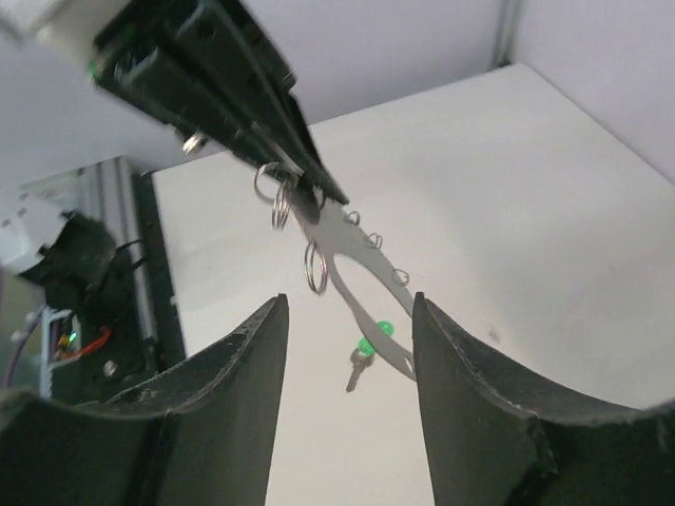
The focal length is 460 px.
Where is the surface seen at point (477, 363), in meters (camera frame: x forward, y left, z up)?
(0.089, -0.028, -0.022)

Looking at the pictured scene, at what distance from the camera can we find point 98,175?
2.464ft

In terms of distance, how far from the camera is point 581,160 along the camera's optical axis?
679 mm

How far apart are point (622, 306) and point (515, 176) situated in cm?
24.1

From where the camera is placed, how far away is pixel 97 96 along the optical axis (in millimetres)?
692

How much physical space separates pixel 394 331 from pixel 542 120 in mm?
464

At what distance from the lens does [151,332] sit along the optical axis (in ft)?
1.850

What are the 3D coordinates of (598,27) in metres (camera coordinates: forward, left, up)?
(0.669, -0.396, 0.342)

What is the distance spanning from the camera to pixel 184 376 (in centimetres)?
8.3

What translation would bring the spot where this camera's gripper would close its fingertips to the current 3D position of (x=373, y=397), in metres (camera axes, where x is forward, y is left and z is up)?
(0.340, -0.036, -0.139)

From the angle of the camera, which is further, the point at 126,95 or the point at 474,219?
the point at 474,219

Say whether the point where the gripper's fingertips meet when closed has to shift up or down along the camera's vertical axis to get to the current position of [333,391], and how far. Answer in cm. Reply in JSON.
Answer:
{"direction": "down", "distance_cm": 13.5}

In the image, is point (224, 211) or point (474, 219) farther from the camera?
point (224, 211)

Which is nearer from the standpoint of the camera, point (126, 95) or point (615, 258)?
point (126, 95)

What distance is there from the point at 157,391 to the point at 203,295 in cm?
53.6

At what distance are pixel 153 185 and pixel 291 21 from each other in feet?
1.106

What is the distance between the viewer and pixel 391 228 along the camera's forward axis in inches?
24.86

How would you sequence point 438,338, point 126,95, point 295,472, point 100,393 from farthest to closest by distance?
point 100,393 > point 295,472 > point 126,95 > point 438,338

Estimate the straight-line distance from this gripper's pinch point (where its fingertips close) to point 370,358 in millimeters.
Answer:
382

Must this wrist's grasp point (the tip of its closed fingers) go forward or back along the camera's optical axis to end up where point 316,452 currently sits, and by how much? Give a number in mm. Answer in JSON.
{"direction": "forward", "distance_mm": 311}

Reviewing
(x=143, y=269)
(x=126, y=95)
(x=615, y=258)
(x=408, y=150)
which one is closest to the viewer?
(x=126, y=95)

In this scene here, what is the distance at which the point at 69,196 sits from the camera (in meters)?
0.726

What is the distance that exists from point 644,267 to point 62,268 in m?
0.670

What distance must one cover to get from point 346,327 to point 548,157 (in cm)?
42.1

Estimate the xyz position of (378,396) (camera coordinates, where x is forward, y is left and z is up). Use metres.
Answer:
(0.490, -0.044, -0.155)

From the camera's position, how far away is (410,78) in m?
0.869

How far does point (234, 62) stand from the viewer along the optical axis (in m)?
0.203
